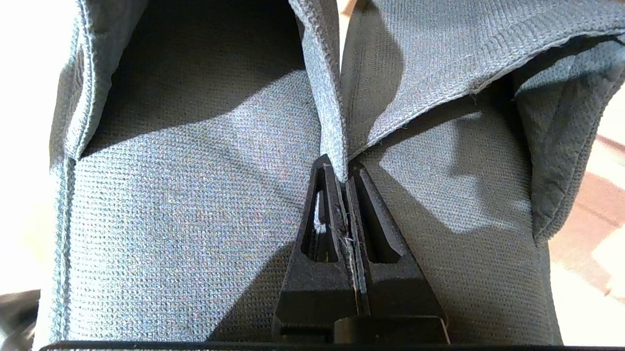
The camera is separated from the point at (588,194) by 33 cm.
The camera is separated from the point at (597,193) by 33 cm.
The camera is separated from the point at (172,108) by 14 cm.
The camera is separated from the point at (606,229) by 33 cm.
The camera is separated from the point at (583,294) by 34 cm.
